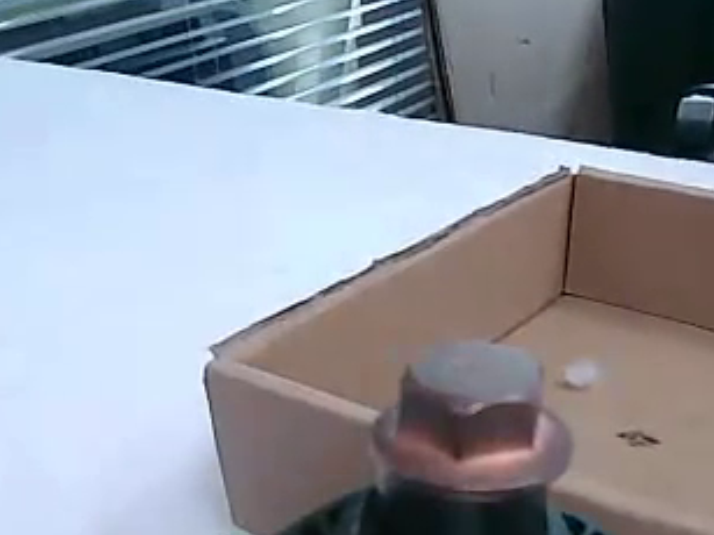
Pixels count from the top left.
Question: What's the range from the camera to the spot at pixel (605,196)? I need it in cm.
Answer: It's about 30.0 centimetres away.

Question: From the camera, how far is the spot at pixel (675,1)? I need it in cm.
Answer: I'd estimate 138.6 centimetres.

Question: is the camera less than 50 centimetres away from the spot at pixel (454,8)
Answer: Nope

Question: Which sits closer to the camera, the spot at pixel (647,424) or the spot at pixel (422,68), in this frame?
Answer: Closer: the spot at pixel (647,424)

Question: What's the range from the camera to the spot at pixel (668,338)? I need it in cm.
Answer: Close to 29.6 centimetres.

